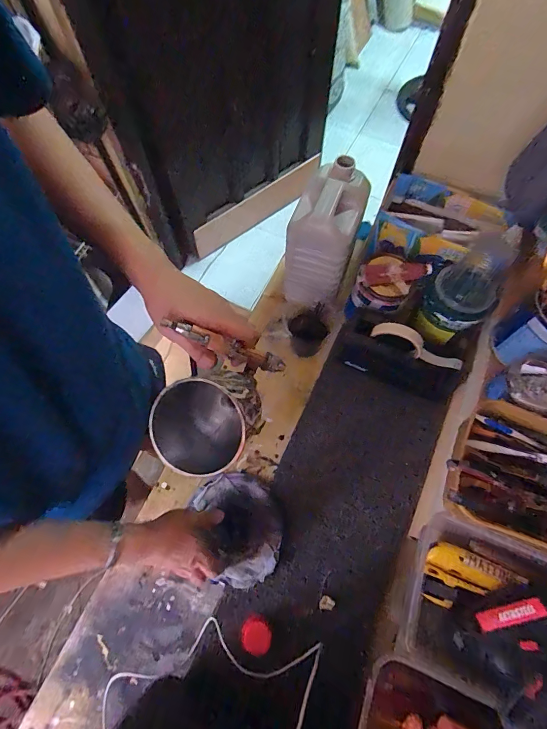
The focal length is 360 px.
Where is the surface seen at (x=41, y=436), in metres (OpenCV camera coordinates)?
(-0.213, 0.066, 0.330)

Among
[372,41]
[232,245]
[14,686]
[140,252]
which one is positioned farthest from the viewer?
[372,41]

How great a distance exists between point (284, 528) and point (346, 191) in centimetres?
53.7

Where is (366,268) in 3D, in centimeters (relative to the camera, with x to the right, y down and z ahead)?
(16.1, -16.6, 62.1)

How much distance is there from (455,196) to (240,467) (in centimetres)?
61.9

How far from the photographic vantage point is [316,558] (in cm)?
54.5

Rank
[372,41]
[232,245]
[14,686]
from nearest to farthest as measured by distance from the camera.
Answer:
[14,686], [232,245], [372,41]

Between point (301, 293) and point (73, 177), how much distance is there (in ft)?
1.358

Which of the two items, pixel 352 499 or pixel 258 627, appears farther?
pixel 352 499

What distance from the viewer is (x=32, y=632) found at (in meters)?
1.087

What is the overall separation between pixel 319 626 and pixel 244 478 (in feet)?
0.760

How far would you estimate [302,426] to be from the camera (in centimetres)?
64.6

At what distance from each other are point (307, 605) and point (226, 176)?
52.73 inches

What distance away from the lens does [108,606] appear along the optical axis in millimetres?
537

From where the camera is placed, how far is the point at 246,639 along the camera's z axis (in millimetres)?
494

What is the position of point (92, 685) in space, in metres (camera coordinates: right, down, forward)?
(-0.246, 0.439, 0.492)

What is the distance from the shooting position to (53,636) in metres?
1.080

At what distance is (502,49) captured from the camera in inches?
27.91

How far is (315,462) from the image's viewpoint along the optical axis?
622mm

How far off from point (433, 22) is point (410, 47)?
173mm

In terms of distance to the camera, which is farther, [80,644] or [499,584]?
[80,644]

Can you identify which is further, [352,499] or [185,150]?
[185,150]

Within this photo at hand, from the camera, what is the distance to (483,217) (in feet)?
2.123
